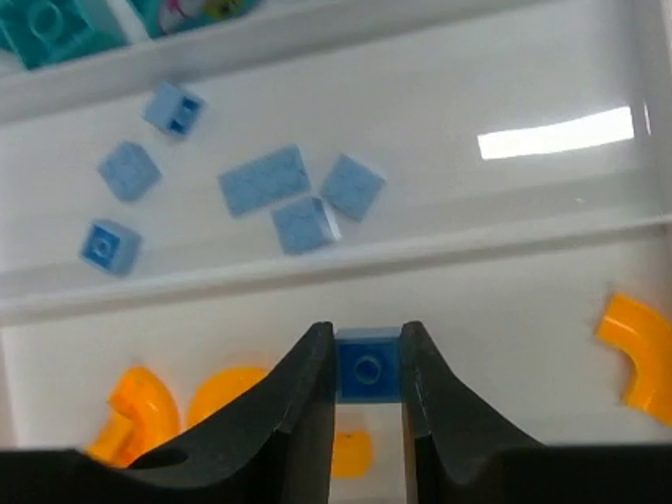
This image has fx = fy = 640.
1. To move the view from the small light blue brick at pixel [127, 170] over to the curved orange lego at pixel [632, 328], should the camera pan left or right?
Right.
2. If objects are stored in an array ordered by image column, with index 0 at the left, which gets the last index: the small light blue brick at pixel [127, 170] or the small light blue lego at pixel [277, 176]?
The small light blue lego.
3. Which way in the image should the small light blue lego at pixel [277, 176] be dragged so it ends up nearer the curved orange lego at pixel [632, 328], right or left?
Right.
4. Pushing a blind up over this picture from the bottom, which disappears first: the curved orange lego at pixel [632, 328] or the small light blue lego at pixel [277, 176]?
The curved orange lego.
